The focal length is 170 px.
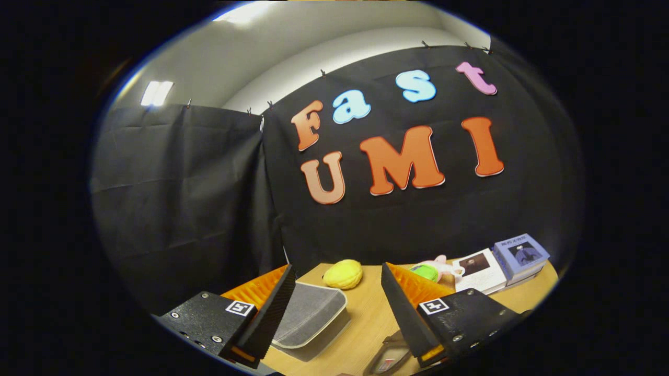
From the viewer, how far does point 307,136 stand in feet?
3.499

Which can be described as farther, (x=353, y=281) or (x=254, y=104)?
(x=254, y=104)

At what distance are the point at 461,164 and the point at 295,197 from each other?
1.029 metres

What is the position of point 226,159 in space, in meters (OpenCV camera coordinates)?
(-0.814, -0.297, 1.014)

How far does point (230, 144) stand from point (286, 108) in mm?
557

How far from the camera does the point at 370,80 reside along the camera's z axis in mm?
772

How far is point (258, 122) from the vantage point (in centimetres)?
135.5

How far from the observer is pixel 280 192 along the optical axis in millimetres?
1238

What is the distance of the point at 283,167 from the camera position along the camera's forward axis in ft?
4.009

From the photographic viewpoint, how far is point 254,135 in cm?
127.6

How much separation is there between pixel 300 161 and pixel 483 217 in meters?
1.131

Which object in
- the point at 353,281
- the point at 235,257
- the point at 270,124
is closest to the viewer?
the point at 353,281

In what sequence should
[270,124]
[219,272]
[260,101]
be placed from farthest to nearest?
1. [260,101]
2. [270,124]
3. [219,272]

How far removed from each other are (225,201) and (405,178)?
105.7 cm

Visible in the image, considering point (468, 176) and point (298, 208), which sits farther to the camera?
point (298, 208)

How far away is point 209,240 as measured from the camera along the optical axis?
2.468 ft

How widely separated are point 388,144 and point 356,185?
0.297 m

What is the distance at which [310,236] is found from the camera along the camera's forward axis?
44.83 inches

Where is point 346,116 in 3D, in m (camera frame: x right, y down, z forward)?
(0.042, -0.514, 0.887)

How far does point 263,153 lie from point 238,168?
323mm

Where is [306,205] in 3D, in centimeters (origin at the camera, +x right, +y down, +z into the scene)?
(-22.3, 8.0, 112.8)

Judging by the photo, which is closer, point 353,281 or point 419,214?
point 353,281

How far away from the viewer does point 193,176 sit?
0.775 m
